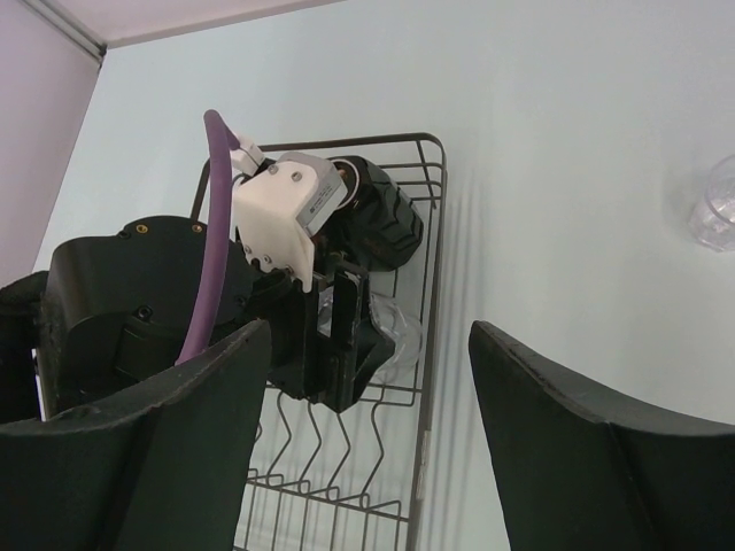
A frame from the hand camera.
[request] Relative to the gripper, how far over to the left or right is the rack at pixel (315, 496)?
[reply] Left 5.4 cm
[request] How far ahead of the fingertips, along the approach axis, is the rack?
[reply] Approx. 2.7 cm
